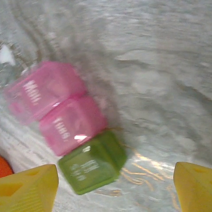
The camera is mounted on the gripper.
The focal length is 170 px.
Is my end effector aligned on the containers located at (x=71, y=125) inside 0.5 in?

No

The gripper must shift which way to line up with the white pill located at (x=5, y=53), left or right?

The white pill located at (x=5, y=53)? left.

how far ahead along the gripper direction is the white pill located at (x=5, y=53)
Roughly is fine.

Around 4 in forward.

